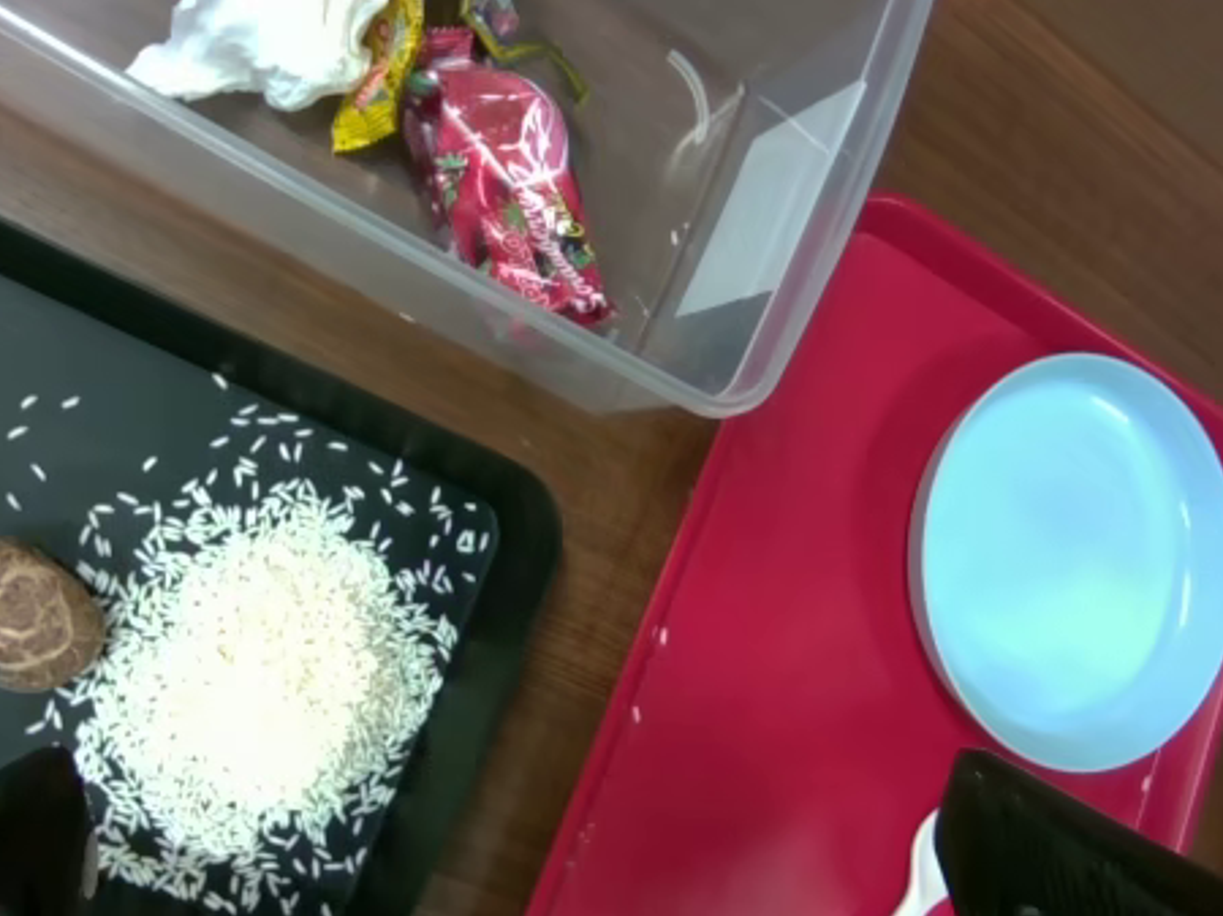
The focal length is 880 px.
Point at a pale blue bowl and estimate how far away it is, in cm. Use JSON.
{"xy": [1077, 517], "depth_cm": 41.0}
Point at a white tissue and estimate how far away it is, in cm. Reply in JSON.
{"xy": [256, 42], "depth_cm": 28.6}
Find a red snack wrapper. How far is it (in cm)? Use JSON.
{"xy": [485, 126], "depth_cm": 29.8}
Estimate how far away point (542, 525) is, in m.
0.312
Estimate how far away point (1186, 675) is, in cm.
40.8
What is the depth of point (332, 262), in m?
0.303
